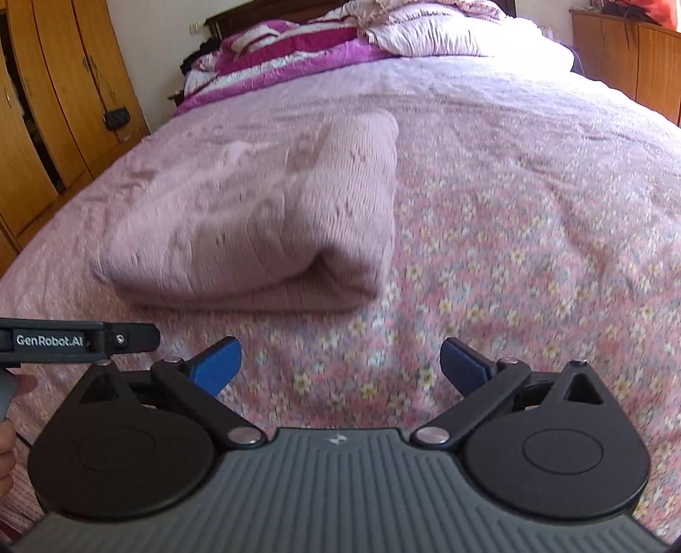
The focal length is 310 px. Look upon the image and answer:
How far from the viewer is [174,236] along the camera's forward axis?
20.0 cm

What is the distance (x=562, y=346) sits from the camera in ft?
0.465

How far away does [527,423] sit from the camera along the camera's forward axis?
0.174 ft

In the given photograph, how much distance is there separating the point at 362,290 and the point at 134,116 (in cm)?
298.4

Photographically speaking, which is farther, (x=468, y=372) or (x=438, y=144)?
(x=438, y=144)

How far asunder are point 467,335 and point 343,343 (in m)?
0.071

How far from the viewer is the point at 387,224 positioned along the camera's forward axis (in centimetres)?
17.5

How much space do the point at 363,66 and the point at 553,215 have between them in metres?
1.098

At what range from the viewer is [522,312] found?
16.4 cm

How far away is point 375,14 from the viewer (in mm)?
1137

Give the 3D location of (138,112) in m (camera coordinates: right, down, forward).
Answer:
(-1.789, -1.364, 2.177)

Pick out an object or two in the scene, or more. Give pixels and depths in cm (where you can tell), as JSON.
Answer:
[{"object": "pale blanket", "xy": [460, 30], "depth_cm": 97.7}, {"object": "wooden cabinet", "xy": [629, 55]}]

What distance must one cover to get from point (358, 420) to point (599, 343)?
0.470 ft

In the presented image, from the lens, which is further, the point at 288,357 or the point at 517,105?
the point at 517,105

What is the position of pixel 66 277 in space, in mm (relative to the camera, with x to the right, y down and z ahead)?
(-358, 16, 302)

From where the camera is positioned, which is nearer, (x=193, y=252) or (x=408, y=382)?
(x=408, y=382)

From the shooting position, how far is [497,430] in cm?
5.3

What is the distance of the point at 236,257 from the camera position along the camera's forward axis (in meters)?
0.180
